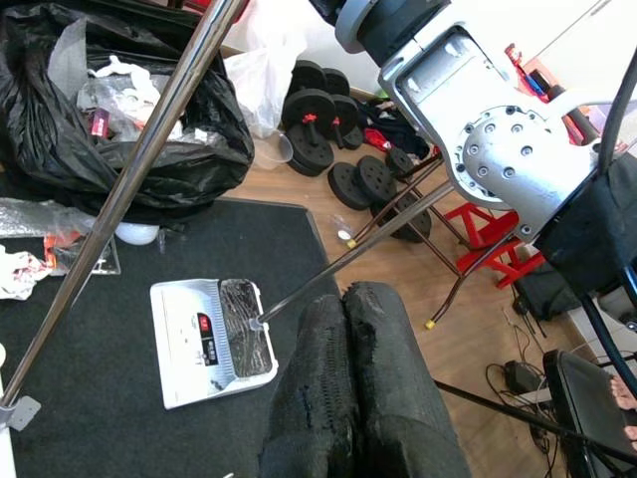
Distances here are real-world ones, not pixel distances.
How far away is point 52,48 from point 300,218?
28.14 inches

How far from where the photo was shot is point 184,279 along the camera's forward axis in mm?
885

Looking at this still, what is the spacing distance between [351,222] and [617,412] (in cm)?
89.7

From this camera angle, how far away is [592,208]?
0.618 feet

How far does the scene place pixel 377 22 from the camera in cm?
24.0

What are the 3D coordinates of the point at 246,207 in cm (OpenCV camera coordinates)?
(-21.7, -7.5, 110.5)

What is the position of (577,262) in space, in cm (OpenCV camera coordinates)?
(12.8, 1.4, 20.2)

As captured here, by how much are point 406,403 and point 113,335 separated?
81.0 centimetres

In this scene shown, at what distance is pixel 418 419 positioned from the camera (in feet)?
0.20

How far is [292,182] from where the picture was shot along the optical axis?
1.29 m

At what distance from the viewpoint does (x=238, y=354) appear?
0.80 metres

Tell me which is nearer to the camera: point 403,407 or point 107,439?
point 403,407

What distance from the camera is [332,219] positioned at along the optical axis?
1323 mm

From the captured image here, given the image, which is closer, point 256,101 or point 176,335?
point 176,335

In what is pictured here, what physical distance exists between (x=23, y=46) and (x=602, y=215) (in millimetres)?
862

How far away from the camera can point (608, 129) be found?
0.19 meters

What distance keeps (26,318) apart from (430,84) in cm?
75.3

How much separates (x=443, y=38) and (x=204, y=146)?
68.6 cm

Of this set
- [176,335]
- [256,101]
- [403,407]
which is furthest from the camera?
[256,101]

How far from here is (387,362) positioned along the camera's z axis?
0.220 feet

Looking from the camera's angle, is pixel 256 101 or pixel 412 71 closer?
pixel 412 71

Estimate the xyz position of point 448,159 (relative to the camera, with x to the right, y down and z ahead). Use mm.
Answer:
(73, -45, 238)

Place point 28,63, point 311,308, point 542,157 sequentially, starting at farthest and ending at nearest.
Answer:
point 28,63, point 542,157, point 311,308
